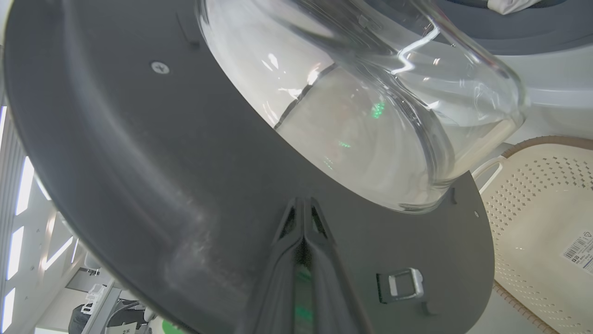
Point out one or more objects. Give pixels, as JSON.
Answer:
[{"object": "metal latch", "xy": [400, 285]}, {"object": "bulging glass window", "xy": [370, 116]}]

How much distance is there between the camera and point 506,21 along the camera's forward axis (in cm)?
26.0
